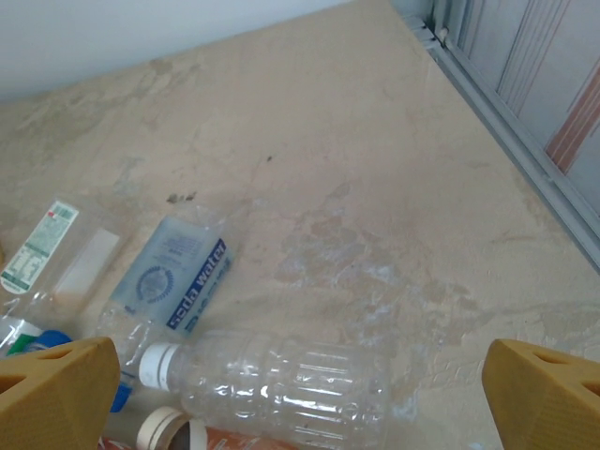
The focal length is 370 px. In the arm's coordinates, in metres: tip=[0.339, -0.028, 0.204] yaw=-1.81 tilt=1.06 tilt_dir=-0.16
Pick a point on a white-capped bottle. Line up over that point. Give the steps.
White-capped bottle: pixel (301, 393)
Where the gripper would land: (335, 415)
Gap right in the image ≈ -0.019 m
Gap up in the image ≈ 0.012 m
Image right, in the arm's axes = (cos(yaw), sin(yaw)) = (cos(-1.81), sin(-1.81)) = (-0.237, -0.972)
Image up, in the arm's axes = (-sin(yaw), cos(yaw)) = (0.972, -0.237)
Move = gap right × image right + gap up × image up = -0.019 × (-0.237, -0.972) + 0.012 × (0.972, -0.237) = (0.016, 0.016) m
Goal = tip + move = (0.339, -0.028) + (0.016, 0.016) = (0.355, -0.012) m
Distance to move = √(0.016² + 0.016²) = 0.023 m
Lined up before moving (within 0.02 m)? 0.023 ≥ 0.02, so no
